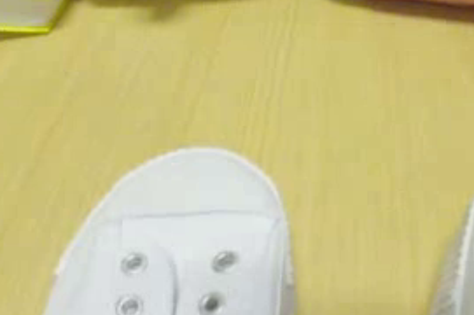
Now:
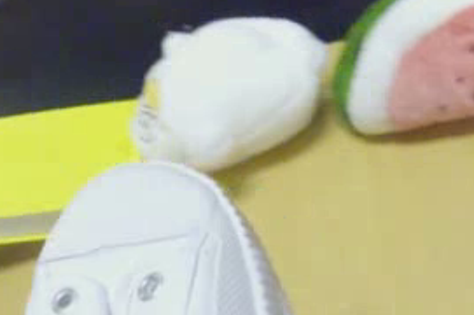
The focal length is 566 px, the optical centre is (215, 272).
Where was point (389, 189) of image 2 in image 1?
[341, 49]
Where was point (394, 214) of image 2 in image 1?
[339, 71]
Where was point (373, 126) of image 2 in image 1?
out of view
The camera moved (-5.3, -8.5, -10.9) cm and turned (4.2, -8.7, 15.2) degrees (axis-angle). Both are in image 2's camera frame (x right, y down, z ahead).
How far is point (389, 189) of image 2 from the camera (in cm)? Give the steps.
Match in image 1: (341, 49)
Lens distortion: too large to triangulate
Depth ≈ 43.7 cm
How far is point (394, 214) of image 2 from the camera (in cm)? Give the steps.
Match in image 1: (339, 71)
Lens distortion: too large to triangulate
Depth ≈ 42.1 cm
